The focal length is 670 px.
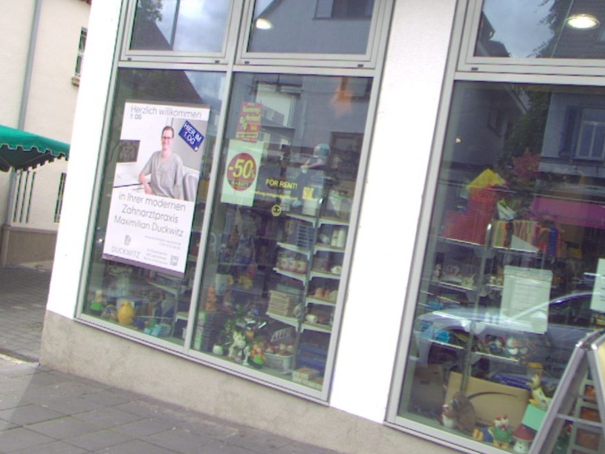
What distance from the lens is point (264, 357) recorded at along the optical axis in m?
9.17

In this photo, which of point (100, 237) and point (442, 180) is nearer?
point (442, 180)

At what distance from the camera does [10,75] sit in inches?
479

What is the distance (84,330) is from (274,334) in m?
5.34

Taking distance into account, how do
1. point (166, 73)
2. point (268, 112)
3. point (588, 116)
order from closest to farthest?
point (588, 116), point (166, 73), point (268, 112)

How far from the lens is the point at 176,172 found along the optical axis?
575cm

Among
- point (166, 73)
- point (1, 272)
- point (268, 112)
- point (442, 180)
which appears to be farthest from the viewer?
point (268, 112)

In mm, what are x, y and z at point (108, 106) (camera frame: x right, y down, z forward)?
(-1789, -1061, 6217)

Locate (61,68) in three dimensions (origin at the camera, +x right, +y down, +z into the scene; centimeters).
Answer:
(-463, -292, 1304)

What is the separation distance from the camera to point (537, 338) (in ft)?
25.7

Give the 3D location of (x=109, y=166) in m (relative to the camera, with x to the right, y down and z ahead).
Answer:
(-1.79, -0.53, 6.24)

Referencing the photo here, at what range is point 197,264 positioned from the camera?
5.43 m

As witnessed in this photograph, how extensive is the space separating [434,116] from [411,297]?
3.88ft

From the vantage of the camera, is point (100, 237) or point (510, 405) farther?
point (510, 405)

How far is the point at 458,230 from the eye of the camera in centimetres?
442

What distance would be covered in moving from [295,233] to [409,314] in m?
20.2

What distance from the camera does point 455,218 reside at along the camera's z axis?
4.45 m

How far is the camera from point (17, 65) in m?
12.3

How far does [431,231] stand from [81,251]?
3501 mm

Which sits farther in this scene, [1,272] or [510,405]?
[1,272]

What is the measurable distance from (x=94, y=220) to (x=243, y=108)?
66.8 ft

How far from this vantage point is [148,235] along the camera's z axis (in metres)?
5.87

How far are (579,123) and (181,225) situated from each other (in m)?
3.20
